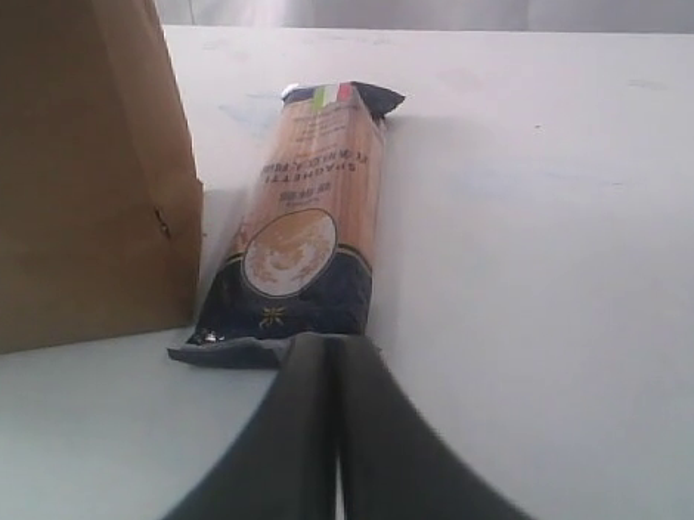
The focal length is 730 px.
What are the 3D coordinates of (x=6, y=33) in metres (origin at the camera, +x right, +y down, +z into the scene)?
(-0.132, -0.088, 0.273)

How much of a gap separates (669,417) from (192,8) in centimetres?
73.2

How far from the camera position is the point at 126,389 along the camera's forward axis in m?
0.35

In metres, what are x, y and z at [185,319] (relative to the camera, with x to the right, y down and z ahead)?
(-0.086, 0.032, 0.387)

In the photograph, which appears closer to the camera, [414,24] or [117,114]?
[117,114]

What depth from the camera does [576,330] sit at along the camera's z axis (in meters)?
0.37

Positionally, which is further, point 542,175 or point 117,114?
point 542,175

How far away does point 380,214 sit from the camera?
0.46m

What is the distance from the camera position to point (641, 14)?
71.0 centimetres

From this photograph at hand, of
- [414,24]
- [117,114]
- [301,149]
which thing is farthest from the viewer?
[414,24]

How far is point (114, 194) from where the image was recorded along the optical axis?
0.33m

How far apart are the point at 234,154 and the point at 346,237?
17.7 centimetres

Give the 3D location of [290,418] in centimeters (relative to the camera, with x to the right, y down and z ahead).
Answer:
(-0.7, 1.9, 9.1)

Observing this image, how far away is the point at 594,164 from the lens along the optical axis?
0.49 metres

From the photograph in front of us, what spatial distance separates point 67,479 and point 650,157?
0.40 m

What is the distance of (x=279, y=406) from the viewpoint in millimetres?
95

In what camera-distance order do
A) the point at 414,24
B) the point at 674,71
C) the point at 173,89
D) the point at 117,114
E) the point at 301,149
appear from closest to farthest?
1. the point at 117,114
2. the point at 173,89
3. the point at 301,149
4. the point at 674,71
5. the point at 414,24

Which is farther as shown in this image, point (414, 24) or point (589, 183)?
point (414, 24)

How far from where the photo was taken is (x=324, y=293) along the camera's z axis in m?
0.36

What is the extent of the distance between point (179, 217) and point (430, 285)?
0.14 metres

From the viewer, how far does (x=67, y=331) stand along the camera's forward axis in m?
0.38

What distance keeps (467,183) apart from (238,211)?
152 millimetres
